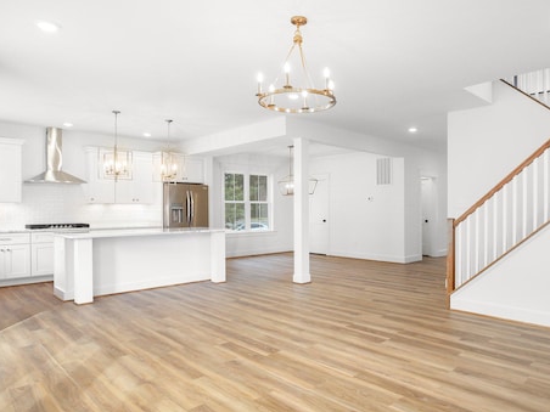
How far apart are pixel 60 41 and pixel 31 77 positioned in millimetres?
1380

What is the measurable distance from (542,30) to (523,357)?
2.85 m

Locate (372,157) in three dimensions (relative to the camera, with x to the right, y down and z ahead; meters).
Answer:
(2.47, -1.21, 9.58)

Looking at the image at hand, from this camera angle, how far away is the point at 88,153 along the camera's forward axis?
816cm

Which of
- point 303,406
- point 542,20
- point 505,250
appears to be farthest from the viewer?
point 505,250

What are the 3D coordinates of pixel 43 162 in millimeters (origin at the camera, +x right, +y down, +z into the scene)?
(-4254, -809, 7788)

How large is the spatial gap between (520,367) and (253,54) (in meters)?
3.70

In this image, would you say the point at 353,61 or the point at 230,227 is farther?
the point at 230,227

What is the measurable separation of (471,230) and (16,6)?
5.24 meters

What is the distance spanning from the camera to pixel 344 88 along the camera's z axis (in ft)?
16.3

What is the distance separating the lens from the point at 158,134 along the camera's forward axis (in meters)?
8.39

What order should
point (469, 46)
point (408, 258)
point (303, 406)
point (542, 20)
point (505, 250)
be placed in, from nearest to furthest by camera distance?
point (303, 406)
point (542, 20)
point (469, 46)
point (505, 250)
point (408, 258)

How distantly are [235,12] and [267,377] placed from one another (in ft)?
9.34

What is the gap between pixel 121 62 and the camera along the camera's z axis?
172 inches

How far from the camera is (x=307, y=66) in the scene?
4.27 metres

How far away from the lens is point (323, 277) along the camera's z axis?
719 cm

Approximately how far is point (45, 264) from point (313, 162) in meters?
6.81

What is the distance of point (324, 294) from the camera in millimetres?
5746

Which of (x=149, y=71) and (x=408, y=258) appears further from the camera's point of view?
(x=408, y=258)

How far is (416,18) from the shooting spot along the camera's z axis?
123 inches

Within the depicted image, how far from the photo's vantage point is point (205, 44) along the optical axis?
3810 millimetres

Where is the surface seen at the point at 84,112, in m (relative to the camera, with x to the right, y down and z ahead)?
(-3.00, -1.49, 6.63)

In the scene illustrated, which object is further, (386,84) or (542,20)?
(386,84)
